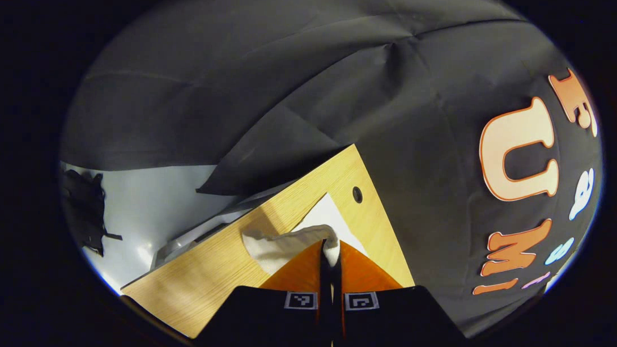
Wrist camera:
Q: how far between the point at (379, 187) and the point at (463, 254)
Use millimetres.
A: Around 520 millimetres
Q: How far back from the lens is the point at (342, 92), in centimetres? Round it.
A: Around 44 centimetres
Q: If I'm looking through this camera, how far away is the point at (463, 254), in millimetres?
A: Around 474 millimetres
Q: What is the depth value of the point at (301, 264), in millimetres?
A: Around 102 millimetres
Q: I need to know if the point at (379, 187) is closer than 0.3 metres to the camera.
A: No
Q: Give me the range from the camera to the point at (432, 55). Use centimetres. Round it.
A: Around 27 centimetres
